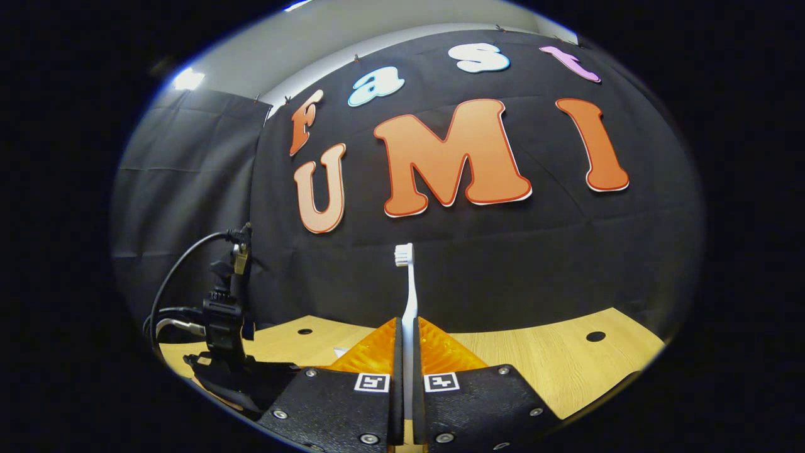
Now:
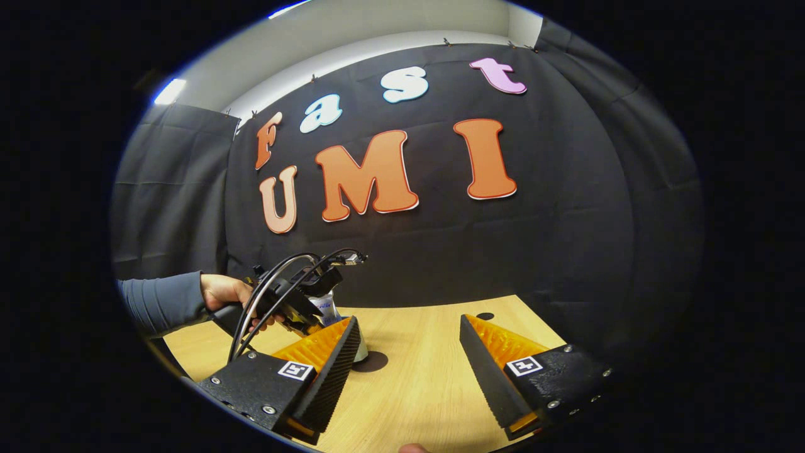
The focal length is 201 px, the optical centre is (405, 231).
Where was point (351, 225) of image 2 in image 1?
[429, 223]
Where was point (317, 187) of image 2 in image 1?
[377, 170]
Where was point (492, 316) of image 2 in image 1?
[603, 336]
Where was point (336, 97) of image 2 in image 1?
[392, 68]
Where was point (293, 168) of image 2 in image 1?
[340, 147]
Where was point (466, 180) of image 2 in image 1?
[583, 167]
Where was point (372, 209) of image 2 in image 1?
[464, 200]
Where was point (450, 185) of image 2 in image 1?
[566, 171]
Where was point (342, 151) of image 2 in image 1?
[414, 122]
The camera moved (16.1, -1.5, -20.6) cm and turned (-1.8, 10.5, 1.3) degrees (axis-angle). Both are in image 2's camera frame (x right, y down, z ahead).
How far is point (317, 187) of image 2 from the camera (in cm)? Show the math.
Match in image 1: (377, 170)
Lens distortion: too large to triangulate
Estimated depth: about 71.0 cm
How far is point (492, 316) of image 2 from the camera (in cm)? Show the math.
Match in image 1: (603, 336)
Lens distortion: too large to triangulate
Estimated depth: about 47.8 cm
